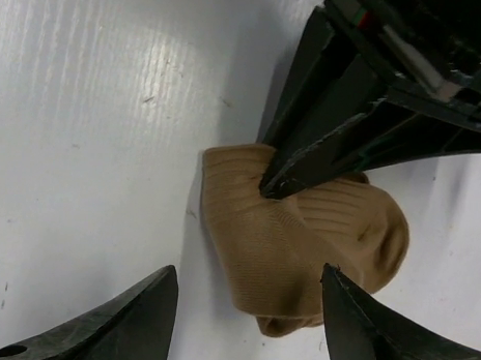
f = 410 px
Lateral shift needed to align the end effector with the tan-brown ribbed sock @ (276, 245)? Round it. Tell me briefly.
1 centimetre to the right, roughly.
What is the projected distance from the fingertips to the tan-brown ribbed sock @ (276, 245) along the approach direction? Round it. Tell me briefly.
Approx. 4 centimetres.
